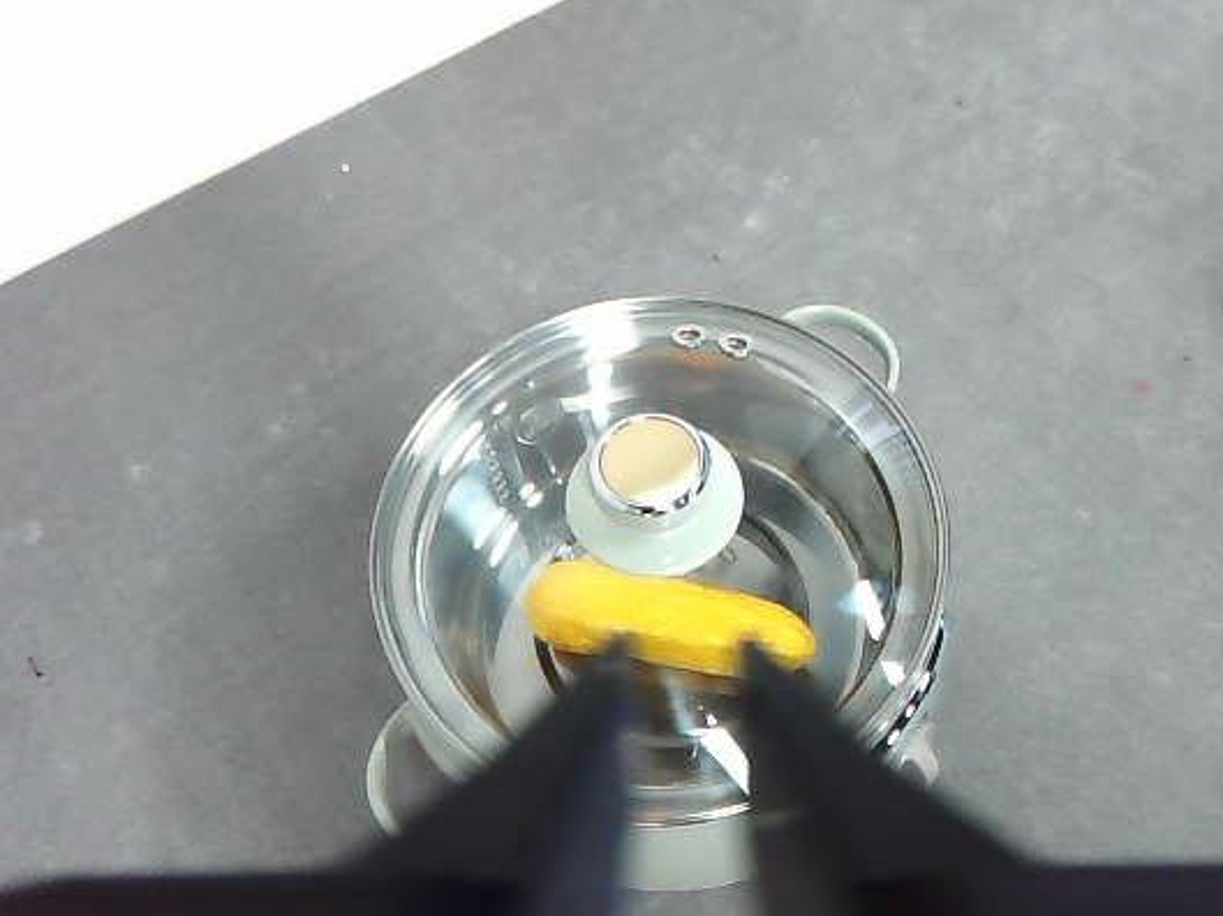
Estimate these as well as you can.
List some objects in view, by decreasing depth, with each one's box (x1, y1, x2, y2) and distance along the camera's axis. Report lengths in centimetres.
- silver metal pot: [368, 298, 948, 888]; 51.4 cm
- yellow toy corn: [527, 560, 816, 675]; 39.8 cm

